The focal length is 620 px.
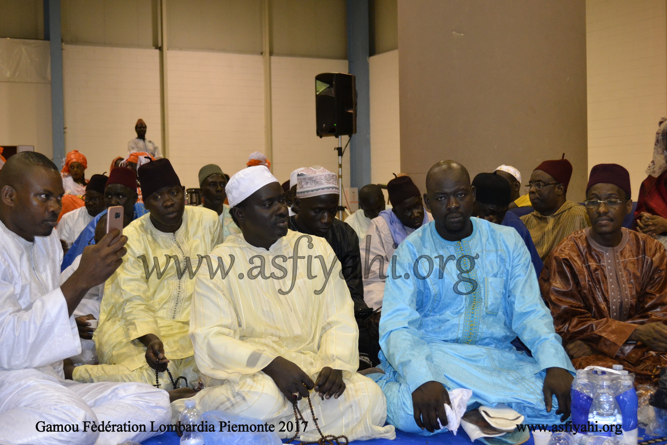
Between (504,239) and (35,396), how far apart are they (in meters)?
2.18

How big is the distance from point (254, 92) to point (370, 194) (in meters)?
8.23

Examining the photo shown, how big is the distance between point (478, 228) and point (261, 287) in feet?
3.66

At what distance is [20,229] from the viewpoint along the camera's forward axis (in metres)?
2.52

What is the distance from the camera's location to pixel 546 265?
3.43m

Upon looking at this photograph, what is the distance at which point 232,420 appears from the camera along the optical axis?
2.54 meters

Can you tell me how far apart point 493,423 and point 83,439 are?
1630 mm

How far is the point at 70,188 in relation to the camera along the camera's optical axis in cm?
936

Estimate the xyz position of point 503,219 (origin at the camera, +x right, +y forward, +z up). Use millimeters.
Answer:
(1142, 4152, 22)

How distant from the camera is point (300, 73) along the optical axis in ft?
45.2

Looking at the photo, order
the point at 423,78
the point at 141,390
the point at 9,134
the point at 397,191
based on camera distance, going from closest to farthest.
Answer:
1. the point at 141,390
2. the point at 397,191
3. the point at 423,78
4. the point at 9,134

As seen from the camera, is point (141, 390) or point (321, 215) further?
point (321, 215)

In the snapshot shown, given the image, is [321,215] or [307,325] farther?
[321,215]

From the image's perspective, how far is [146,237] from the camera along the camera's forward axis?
3.68 m

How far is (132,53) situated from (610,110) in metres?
9.01

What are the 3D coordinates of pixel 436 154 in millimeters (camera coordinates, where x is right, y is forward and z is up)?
(902, 5406, 593)

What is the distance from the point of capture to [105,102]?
40.8 ft

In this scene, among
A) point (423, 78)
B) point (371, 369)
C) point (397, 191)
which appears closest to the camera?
point (371, 369)

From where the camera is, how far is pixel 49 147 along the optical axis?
1213 centimetres

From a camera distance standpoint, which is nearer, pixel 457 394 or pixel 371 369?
pixel 457 394

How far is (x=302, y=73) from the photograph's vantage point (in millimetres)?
13781

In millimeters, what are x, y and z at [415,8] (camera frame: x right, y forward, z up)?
(732, 5531, 1913)

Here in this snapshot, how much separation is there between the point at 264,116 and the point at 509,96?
9112mm
